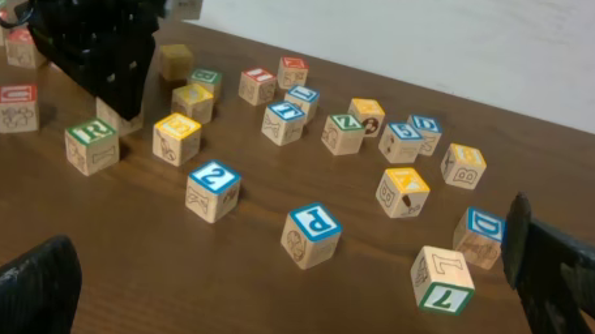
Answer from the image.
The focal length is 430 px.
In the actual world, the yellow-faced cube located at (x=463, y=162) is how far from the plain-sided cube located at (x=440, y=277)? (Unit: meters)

0.158 meters

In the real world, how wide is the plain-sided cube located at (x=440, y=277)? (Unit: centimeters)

4.1 centimeters

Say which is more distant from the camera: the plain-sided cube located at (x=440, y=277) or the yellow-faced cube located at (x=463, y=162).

the yellow-faced cube

